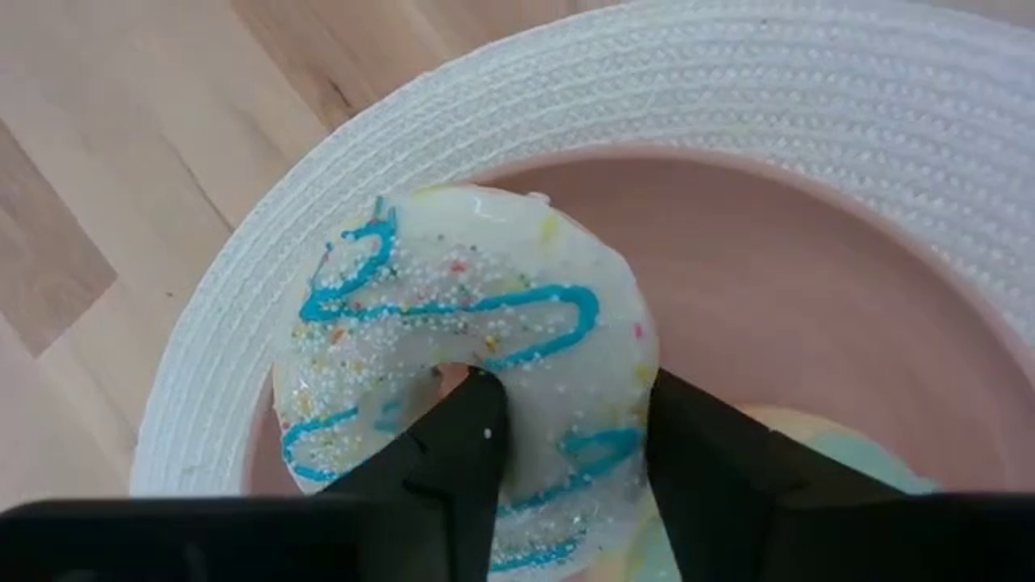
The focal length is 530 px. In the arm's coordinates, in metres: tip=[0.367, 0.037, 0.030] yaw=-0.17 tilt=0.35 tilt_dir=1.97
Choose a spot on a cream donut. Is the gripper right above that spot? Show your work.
Cream donut: at (471, 346)
Where the gripper would land: (568, 380)
Error right in the image: about -0.015 m
Error up in the image: about 0.011 m
Image right, in the arm's axes = (cos(yaw), sin(yaw)) = (cos(-0.17), sin(-0.17)) = (0.986, -0.169)
Image up, in the arm's axes = (-sin(yaw), cos(yaw)) = (0.169, 0.986)
Move = error right * image right + error up * image up = -0.015 * (0.986, -0.169) + 0.011 * (0.169, 0.986) = (-0.013, 0.013) m
New position = tip + move = (0.367, 0.037) + (-0.013, 0.013) = (0.354, 0.050) m
Distance to move = sqrt((-0.013)^2 + 0.013^2) = 0.018 m
Lined up (within 0.02 m)? 0.018 < 0.02, so yes
